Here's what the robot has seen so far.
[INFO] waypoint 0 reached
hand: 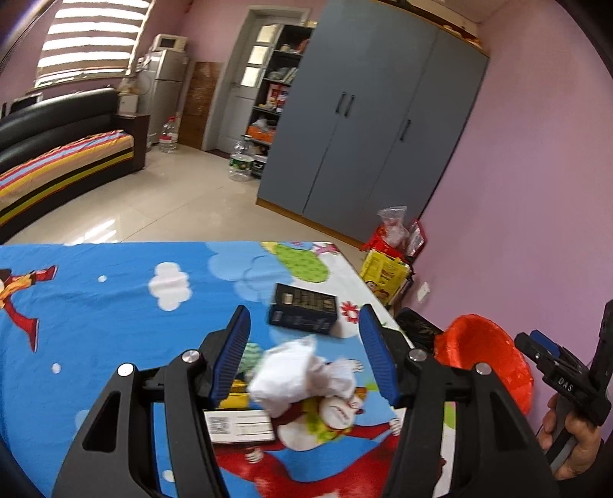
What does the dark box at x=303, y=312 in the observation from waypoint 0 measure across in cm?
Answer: About 5.4 cm.
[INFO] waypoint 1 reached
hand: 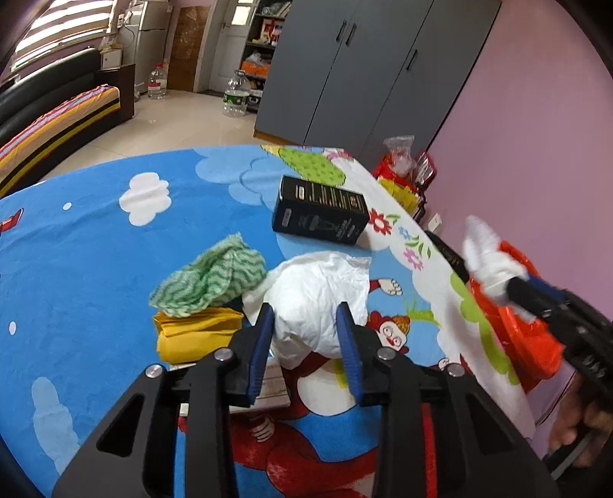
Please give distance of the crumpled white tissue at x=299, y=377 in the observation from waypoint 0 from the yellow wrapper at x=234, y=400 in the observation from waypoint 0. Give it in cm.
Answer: About 6.9 cm.
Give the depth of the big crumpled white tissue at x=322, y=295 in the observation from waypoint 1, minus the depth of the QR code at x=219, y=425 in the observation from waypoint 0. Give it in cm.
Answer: -3.4 cm.
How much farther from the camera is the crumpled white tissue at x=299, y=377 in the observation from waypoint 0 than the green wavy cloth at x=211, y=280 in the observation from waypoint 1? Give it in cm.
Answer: 3.4 cm.
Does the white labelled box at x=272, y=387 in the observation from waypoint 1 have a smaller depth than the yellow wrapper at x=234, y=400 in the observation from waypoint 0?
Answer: Yep.
